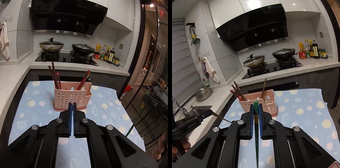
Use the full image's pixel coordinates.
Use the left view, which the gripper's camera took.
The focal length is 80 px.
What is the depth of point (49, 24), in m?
0.841
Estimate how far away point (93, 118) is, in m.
0.384
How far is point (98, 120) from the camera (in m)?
0.380
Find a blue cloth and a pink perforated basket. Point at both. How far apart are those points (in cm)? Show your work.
Blue cloth: pixel (36, 103), depth ≈ 40.1 cm
Pink perforated basket: pixel (70, 99), depth ≈ 36.5 cm
Difference across the image ≈ 19.9 cm
Depth difference = 40.1 - 36.5 = 3.6 cm
Distance = √(difference across the image² + depth difference²) = √(19.9² + 3.6²) = 20.2 cm
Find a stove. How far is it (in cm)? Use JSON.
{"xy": [65, 59], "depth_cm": 90.7}
